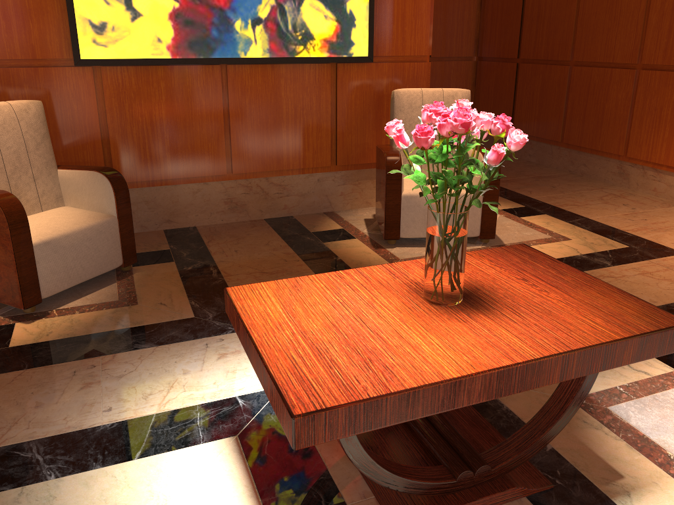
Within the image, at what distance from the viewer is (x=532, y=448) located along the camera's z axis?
5.71 feet

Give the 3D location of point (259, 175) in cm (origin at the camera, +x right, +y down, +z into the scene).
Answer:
(-56, -39, 426)

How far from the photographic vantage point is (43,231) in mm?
2906

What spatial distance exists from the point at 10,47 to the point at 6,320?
169 cm

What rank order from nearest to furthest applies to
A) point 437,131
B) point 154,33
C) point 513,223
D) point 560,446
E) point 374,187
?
point 560,446 → point 154,33 → point 437,131 → point 513,223 → point 374,187

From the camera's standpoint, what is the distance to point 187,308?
115 inches

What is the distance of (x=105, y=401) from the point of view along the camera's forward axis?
7.12 ft

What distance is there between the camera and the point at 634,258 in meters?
3.60

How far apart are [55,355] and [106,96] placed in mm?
1870

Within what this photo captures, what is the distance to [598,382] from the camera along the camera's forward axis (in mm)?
2298

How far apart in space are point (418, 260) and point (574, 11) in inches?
181

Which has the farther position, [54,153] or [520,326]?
[54,153]

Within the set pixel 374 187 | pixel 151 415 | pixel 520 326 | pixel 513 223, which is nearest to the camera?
pixel 520 326

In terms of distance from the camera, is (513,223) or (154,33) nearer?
(154,33)

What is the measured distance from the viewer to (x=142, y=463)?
1.85m

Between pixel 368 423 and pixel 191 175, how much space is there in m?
3.08

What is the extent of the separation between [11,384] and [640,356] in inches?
87.4

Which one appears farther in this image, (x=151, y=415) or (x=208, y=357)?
(x=208, y=357)

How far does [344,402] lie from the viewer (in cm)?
126

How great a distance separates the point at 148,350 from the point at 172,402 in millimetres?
433

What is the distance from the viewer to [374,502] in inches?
67.0

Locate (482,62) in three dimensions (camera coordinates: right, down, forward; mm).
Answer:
(1750, -2008, 7032)

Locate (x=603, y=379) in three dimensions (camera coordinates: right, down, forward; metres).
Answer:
(1.06, 0.60, 2.32)
